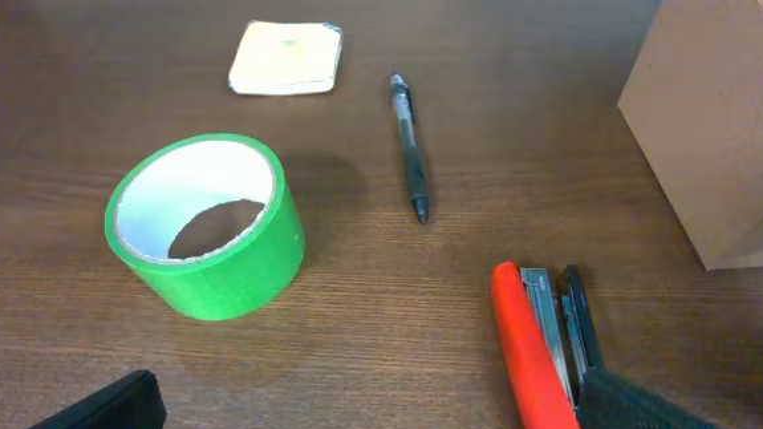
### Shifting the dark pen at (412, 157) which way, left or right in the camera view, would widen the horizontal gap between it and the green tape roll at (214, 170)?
right

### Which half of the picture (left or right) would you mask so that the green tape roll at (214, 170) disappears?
left

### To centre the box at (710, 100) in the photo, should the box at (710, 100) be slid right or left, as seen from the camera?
left

